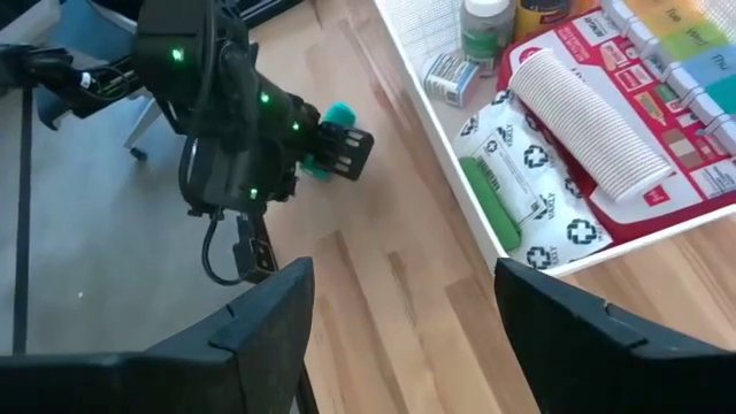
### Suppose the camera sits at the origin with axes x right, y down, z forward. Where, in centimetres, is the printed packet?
(13.8, -3.4, 35.8)

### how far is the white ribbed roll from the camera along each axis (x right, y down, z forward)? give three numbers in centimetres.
(18.9, -8.2, 33.0)

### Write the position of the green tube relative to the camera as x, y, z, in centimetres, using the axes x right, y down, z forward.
(11.2, -1.0, 36.6)

